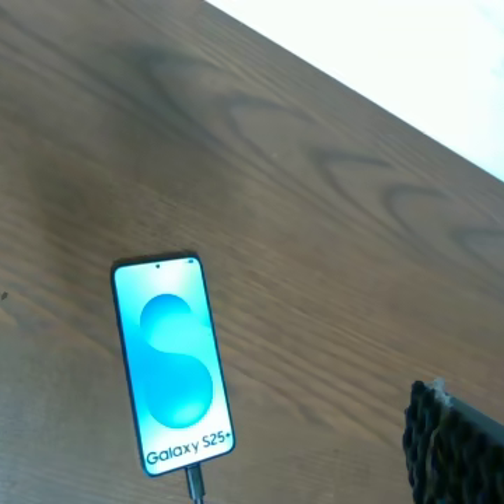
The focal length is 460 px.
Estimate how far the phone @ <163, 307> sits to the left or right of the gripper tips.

Looks like 31 millimeters to the left.

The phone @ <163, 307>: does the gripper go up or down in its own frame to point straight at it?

You'd move down.

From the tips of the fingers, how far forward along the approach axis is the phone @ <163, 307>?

The phone @ <163, 307>: 229 millimeters.

